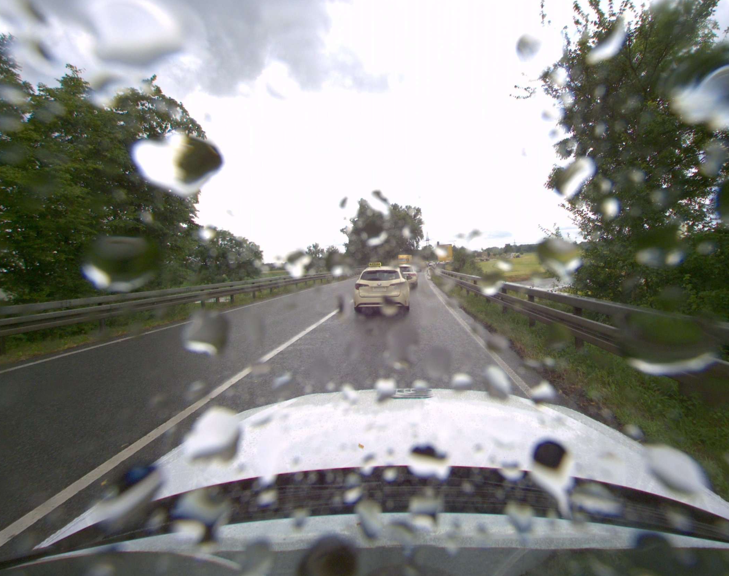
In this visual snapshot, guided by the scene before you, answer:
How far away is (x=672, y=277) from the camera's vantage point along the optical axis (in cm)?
548

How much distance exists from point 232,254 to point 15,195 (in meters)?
41.2

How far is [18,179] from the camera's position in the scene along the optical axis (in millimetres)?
8948

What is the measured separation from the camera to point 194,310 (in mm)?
13240

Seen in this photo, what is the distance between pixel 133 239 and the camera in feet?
50.3

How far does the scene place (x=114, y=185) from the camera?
42.6 ft

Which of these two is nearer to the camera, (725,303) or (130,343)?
(725,303)

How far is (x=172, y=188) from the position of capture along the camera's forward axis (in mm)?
13707

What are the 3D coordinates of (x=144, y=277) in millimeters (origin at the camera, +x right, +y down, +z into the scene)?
(-8572, -472, 14341)

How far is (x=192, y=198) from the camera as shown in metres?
15.5

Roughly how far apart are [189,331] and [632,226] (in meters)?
10.8

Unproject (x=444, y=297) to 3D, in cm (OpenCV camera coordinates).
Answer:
(359, 40, 1443)

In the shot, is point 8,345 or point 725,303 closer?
point 725,303

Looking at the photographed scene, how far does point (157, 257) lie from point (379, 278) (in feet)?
36.7

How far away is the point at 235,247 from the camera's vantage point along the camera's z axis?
51.3 meters

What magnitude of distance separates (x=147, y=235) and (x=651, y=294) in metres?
16.1

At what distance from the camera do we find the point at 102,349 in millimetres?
7078

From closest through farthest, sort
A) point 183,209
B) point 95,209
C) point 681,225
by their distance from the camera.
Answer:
point 681,225, point 95,209, point 183,209

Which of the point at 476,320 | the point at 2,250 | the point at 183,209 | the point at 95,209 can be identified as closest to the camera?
the point at 476,320

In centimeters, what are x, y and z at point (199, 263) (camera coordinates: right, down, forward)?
(-2190, -347, 4812)

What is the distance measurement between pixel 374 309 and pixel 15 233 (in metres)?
9.91

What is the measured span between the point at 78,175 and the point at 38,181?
1590 millimetres

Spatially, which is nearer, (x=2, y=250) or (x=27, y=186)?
(x=27, y=186)
